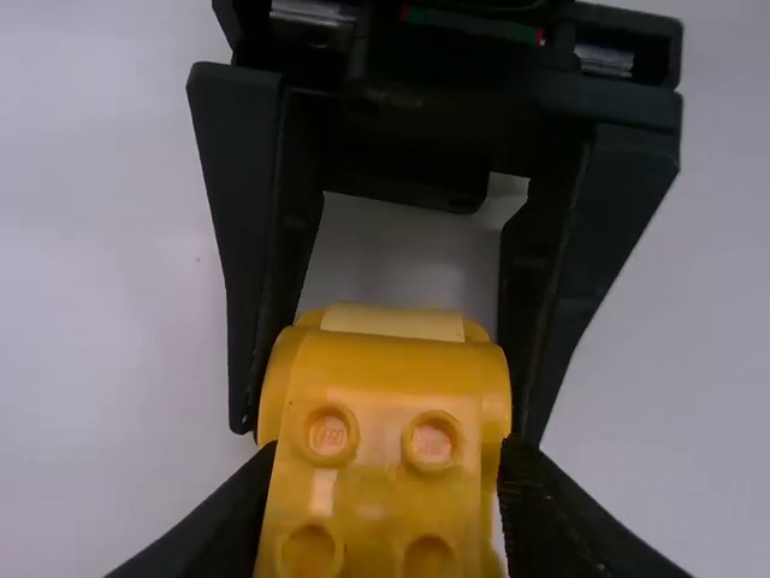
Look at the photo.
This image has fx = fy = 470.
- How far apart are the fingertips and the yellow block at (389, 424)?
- 1.7 centimetres
